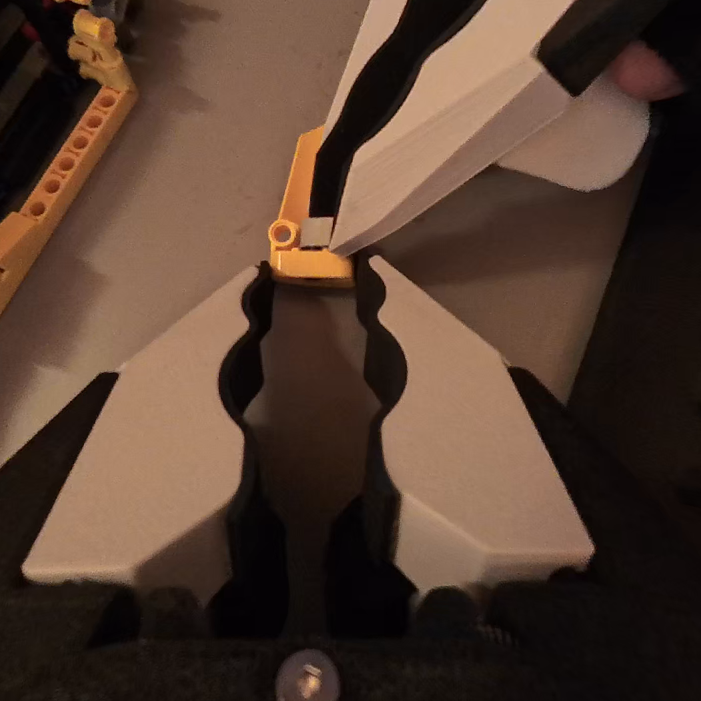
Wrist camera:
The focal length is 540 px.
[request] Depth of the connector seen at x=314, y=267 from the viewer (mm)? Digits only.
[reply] 140
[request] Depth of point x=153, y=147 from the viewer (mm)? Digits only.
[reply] 161
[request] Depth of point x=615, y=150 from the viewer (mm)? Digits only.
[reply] 128
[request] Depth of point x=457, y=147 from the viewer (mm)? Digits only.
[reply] 106
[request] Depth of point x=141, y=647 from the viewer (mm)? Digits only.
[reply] 54
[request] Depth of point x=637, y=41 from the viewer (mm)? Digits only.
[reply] 103
